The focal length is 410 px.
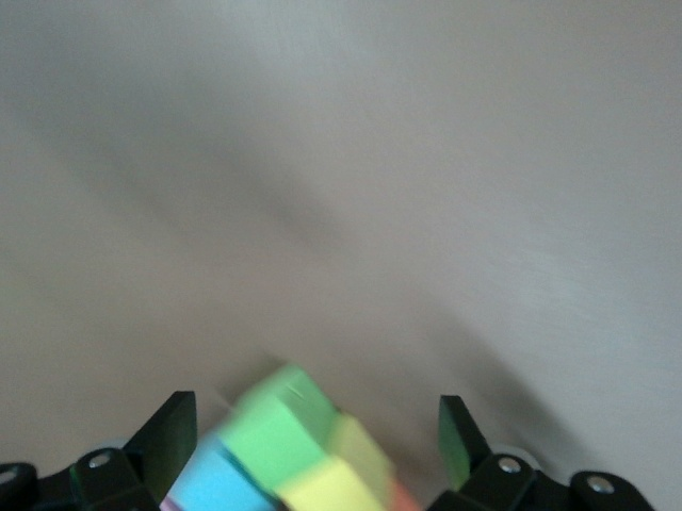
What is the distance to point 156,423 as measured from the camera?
0.411 feet

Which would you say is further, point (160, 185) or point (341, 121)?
point (160, 185)

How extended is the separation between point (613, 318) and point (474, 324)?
0.108 m

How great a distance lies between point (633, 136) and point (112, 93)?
1.329 feet

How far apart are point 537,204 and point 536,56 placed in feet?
0.352

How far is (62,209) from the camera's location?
356 millimetres

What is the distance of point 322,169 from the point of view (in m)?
0.327

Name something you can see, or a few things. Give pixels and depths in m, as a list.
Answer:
- green cube [280, 428]: 0.307 m

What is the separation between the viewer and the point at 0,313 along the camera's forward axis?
381mm

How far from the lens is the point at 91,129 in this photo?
0.341 metres

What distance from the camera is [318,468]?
30.8 cm

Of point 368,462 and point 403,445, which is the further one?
point 403,445

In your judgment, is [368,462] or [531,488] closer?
[531,488]

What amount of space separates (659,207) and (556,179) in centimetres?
7.8

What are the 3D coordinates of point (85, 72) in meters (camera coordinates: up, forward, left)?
(0.152, 0.333, 0.211)

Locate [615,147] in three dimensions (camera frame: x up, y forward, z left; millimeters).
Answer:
(83, 303, -200)

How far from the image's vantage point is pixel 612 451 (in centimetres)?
34.4

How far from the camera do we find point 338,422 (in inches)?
13.93
